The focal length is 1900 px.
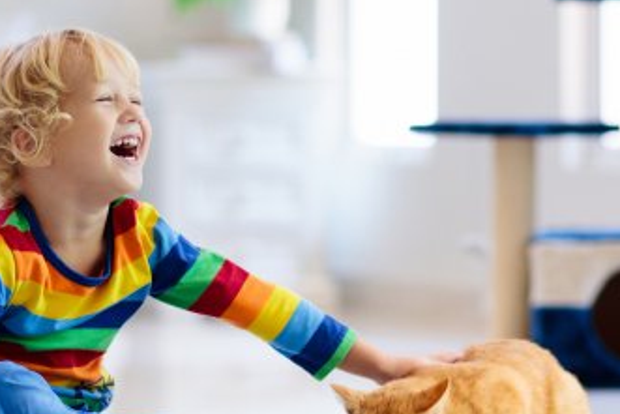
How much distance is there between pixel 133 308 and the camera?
211 centimetres

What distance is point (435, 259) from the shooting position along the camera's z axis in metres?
4.88

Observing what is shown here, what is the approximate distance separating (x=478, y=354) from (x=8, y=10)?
3.77 m

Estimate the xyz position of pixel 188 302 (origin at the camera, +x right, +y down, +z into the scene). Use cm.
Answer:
(-14, 11, 215)

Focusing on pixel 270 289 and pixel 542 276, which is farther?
pixel 542 276

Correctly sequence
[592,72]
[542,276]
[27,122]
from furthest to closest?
[592,72], [542,276], [27,122]

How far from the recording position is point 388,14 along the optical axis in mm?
5148

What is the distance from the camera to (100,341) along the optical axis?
2094 mm

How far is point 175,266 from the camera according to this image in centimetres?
214

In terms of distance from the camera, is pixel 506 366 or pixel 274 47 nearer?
pixel 506 366

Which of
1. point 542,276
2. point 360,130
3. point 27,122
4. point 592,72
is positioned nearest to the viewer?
point 27,122

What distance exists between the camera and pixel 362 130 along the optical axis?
527cm

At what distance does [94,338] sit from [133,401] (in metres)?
1.14

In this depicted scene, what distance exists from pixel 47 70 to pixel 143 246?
23 cm

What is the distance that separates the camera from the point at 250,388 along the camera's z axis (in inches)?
134

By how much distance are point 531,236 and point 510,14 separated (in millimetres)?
1053

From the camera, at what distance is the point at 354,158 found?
5.26 meters

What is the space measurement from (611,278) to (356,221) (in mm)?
1662

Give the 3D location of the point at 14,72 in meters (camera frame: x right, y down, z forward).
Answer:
(-0.32, -0.15, 2.05)

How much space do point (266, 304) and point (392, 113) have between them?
3.05 meters

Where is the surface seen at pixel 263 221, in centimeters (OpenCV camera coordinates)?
(-13, 4, 507)

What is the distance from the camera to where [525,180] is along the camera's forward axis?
3628 mm

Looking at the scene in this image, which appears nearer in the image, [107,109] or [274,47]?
[107,109]
